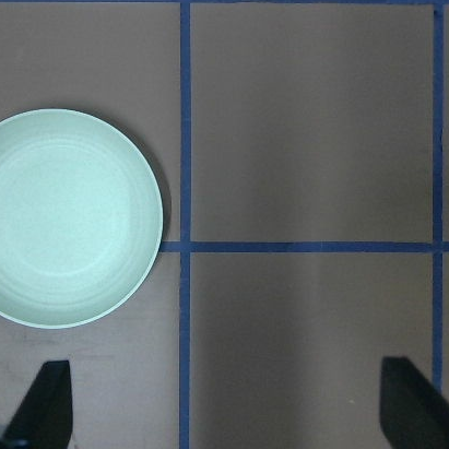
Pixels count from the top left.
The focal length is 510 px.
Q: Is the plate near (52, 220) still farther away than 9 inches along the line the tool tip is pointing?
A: yep
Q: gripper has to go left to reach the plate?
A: yep
